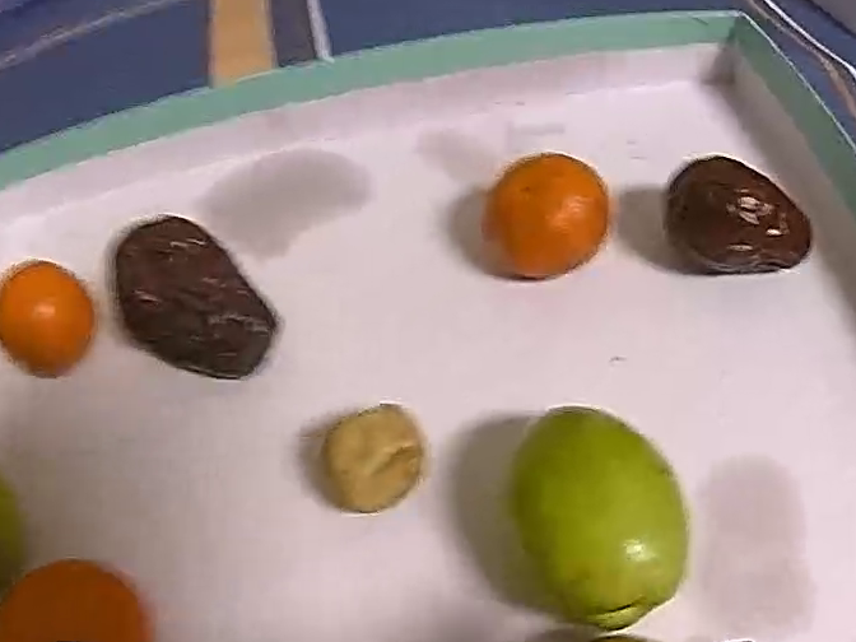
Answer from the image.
<question>Check whether the width of the small pale fruit at pixel (x=371, y=455) is under 10 millimeters. Return JSON.</question>
<answer>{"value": false}</answer>
<question>Checking: how far is the large green fruit at pixel (x=599, y=517) from my camera right now? In mm, please. Return JSON.</question>
<answer>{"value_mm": 150}</answer>
<question>Guess how far the tray is from the lens. In mm, please. Return JSON.</question>
<answer>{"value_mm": 244}</answer>
